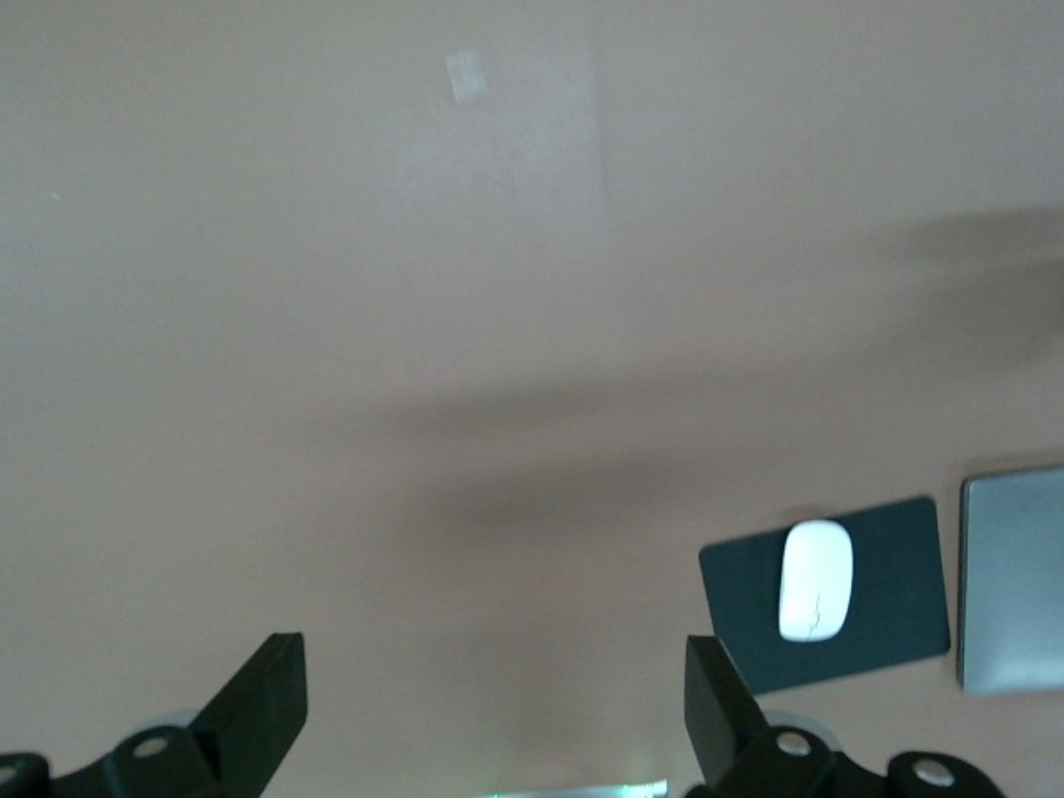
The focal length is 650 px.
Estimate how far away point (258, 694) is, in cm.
12.6
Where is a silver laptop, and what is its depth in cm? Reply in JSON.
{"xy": [1014, 581], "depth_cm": 55.7}
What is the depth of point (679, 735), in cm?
60.8
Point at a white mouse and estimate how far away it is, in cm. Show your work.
Location: (818, 581)
Opposite edges: (780, 579), (851, 583)
Size in pixels = √((851 - 780)² + (583 - 579)²) = 71 px
Actual size ≈ 6.1 cm
Distance from the camera = focal length × actual size / size in pixels = 650 × 6.1 / 71 = 55.8 cm
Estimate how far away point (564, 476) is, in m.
0.544
